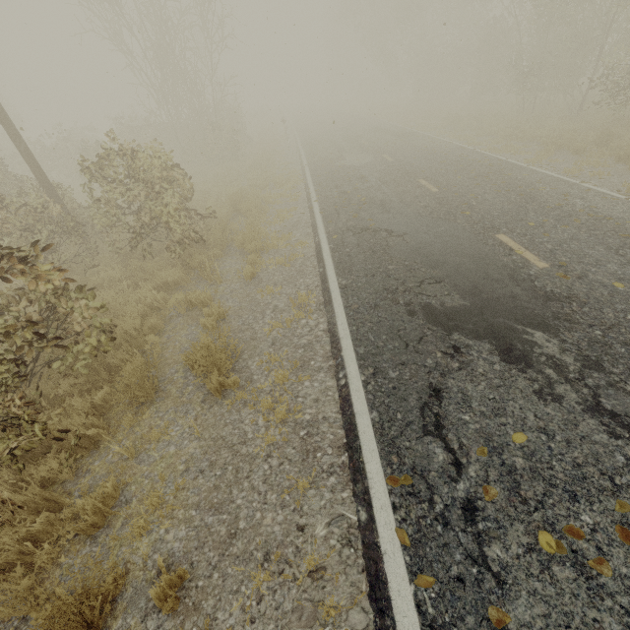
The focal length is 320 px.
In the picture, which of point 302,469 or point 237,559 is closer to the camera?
point 237,559

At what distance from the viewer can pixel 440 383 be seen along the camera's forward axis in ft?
12.8

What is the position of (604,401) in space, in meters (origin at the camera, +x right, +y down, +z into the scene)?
(3.08, 0.91, 3.34)

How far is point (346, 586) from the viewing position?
2.62 m

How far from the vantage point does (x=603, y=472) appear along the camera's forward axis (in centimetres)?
281

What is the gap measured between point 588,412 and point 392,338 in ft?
7.60

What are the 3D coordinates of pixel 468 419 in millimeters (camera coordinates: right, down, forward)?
(1680, 1151, 3457)

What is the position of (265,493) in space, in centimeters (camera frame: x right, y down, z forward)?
(-53, 191, 337)

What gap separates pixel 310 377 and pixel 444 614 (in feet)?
9.18

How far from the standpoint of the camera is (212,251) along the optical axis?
8.52 meters

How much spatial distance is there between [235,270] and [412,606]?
22.8ft

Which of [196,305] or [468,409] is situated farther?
[196,305]

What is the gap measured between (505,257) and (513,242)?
669mm

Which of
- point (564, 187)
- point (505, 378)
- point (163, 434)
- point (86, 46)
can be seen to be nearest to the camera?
point (505, 378)

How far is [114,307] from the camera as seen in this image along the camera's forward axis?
6.61 m

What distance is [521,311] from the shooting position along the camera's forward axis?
4660mm

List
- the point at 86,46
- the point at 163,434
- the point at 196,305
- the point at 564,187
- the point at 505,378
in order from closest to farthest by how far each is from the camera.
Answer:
1. the point at 505,378
2. the point at 163,434
3. the point at 196,305
4. the point at 564,187
5. the point at 86,46

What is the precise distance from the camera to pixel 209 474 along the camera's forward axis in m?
3.63

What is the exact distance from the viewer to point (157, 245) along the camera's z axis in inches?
381

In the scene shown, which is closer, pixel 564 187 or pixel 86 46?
pixel 564 187

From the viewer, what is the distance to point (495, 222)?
7.16 metres
